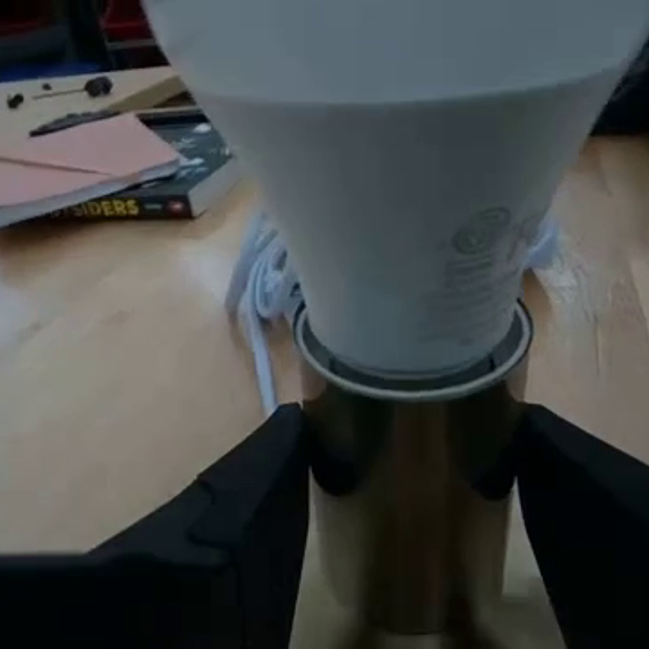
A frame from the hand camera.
Lining my fingers up with the lightbulb takes a sideways move of 6 mm to the left.
In image space, the end effector points at the lightbulb after moving up.
The TCP must translate sideways to align with the book near (40, 173), by 224 mm to the left.
The book near (40, 173) lies at roughly 387 mm from the camera.
To point right at the book near (40, 173), the image-frame shift for the gripper is up.
